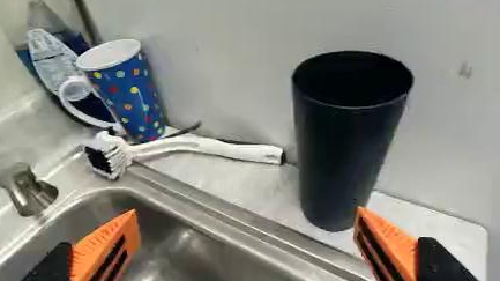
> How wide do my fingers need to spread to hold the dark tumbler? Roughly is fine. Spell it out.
Eight centimetres.
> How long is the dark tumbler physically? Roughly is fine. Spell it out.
Seventeen centimetres.
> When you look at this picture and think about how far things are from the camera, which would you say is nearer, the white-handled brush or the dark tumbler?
The dark tumbler.
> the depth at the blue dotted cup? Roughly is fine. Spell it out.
Thirty-six centimetres.
